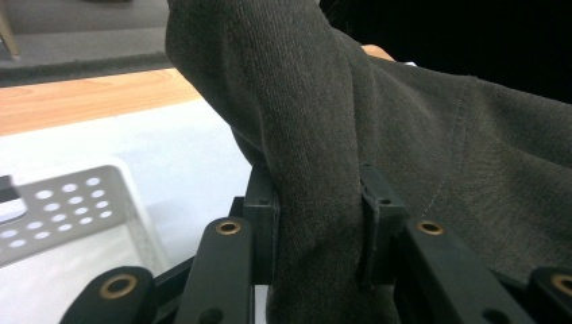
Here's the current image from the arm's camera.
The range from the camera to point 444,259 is 6.0 cm.
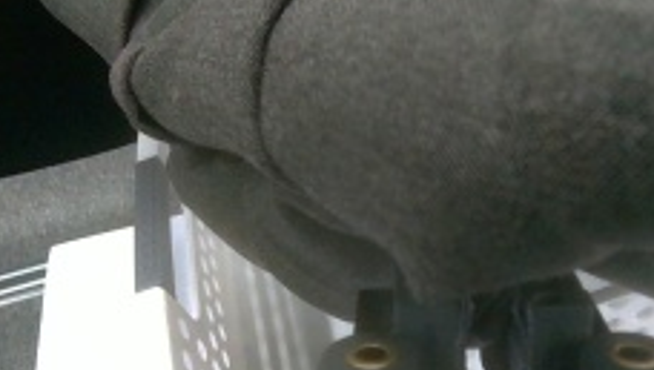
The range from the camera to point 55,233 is 139.2 cm.
